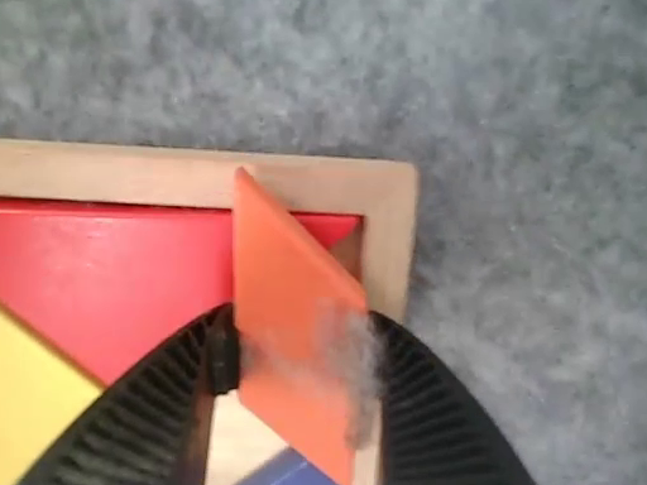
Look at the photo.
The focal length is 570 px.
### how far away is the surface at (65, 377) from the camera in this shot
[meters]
Around 0.128 m.

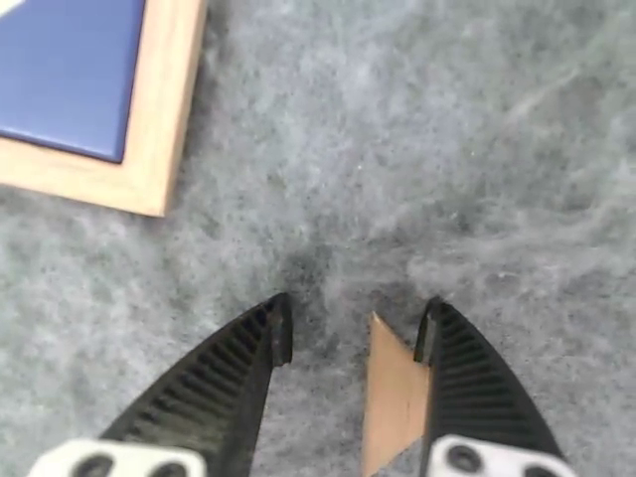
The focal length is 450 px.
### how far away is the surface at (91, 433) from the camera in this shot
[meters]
Around 0.127 m.

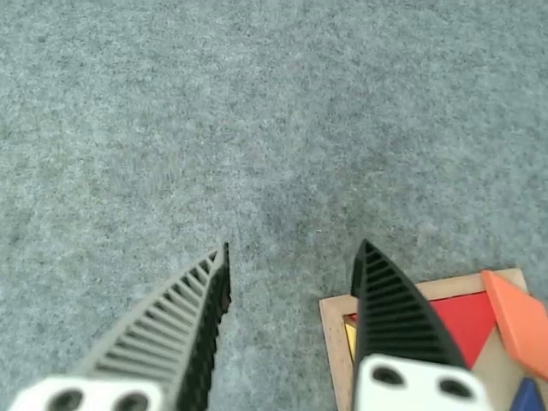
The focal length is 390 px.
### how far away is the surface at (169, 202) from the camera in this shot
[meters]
Around 0.190 m.

